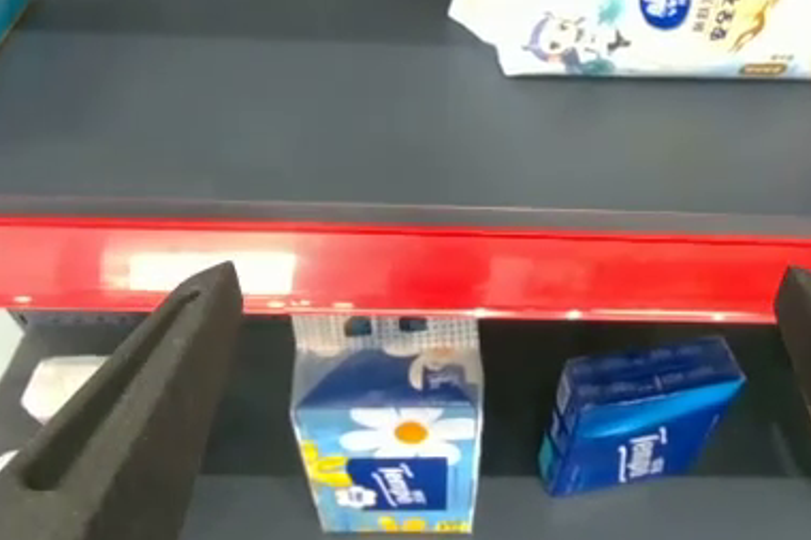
range to the white tissue cube at x=387, y=451: 54.0 centimeters
the blue pack at x=634, y=417 width, estimated: 15.9 centimeters
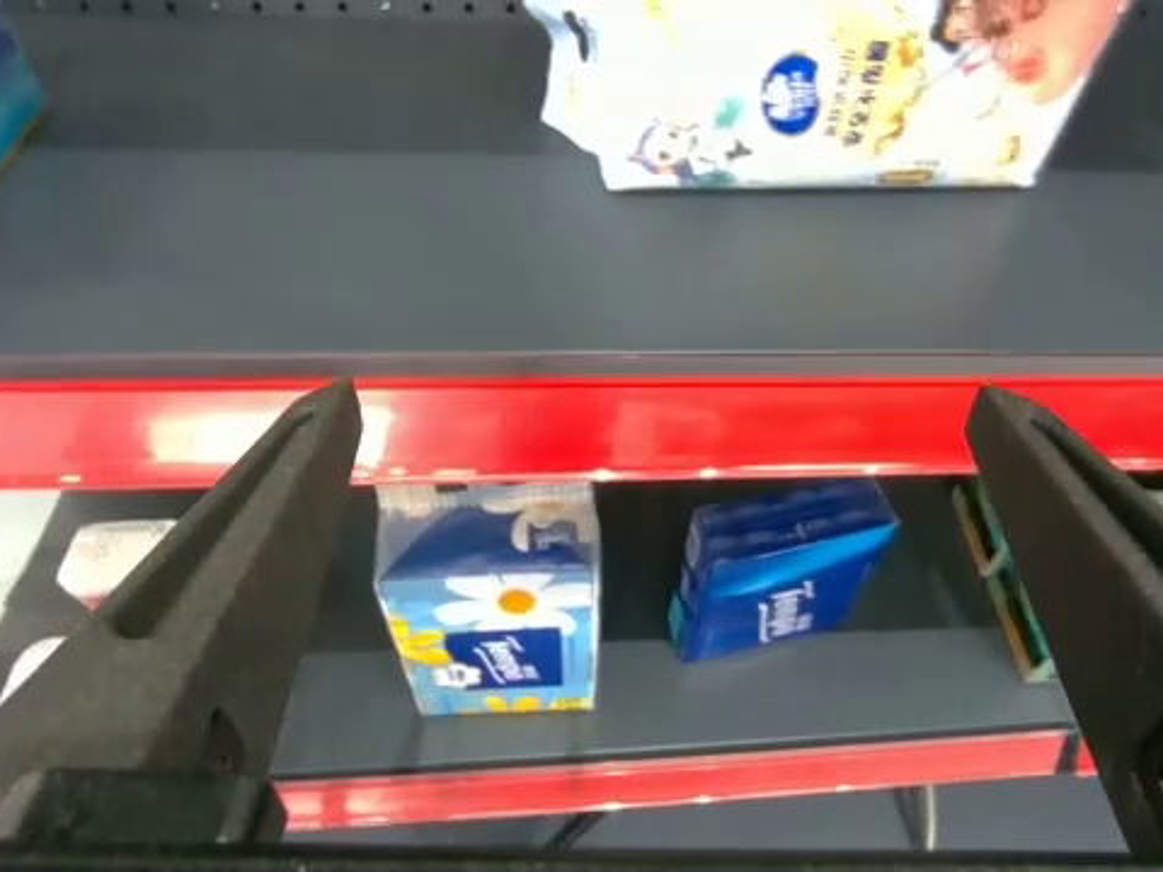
range to the blue-and-white box at x=488, y=594: 50.2 centimeters
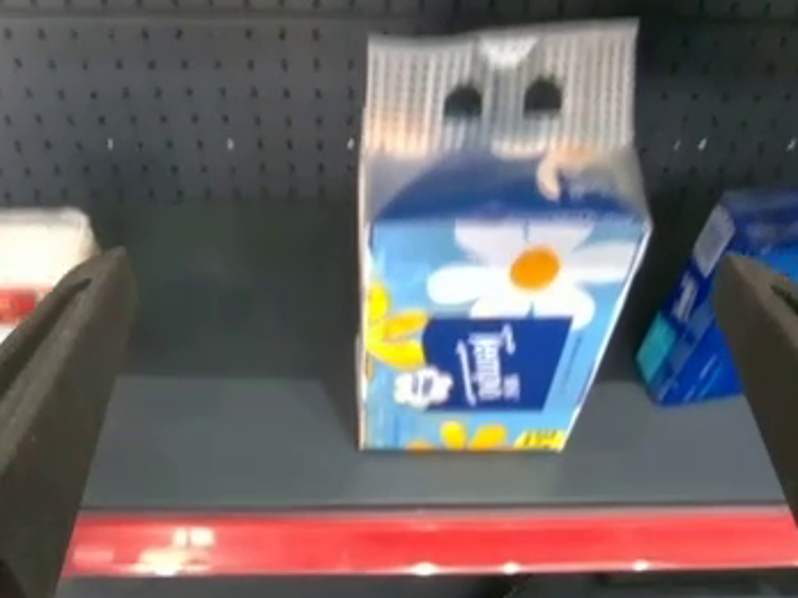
range to the blue-and-white tissue pack at x=504, y=279: 38.2 centimeters
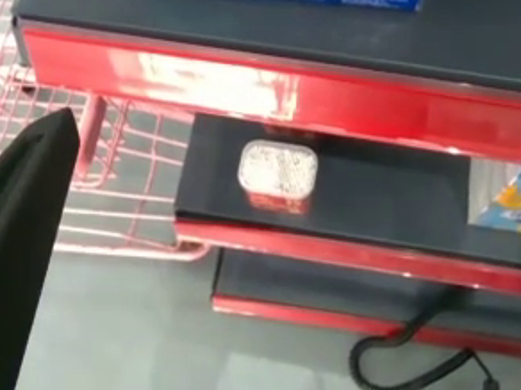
range to the small silver packet at x=277, y=173: 67.8 centimeters
